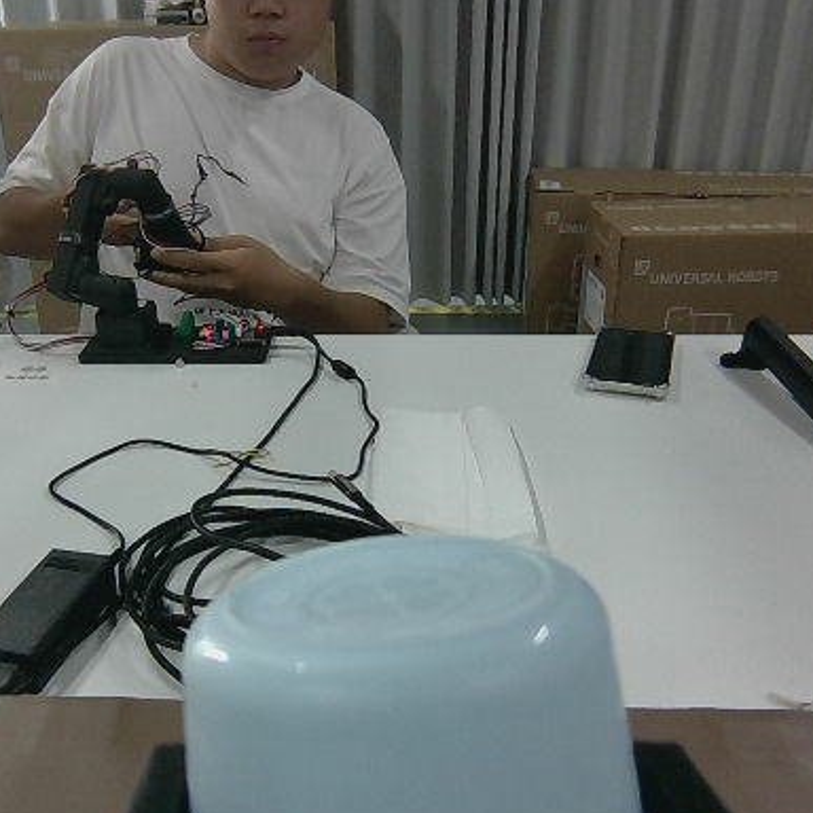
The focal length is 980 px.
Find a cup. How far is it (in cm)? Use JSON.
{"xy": [409, 748], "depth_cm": 10.9}
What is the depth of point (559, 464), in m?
0.81
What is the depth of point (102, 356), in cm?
104.0
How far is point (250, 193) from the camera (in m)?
1.37
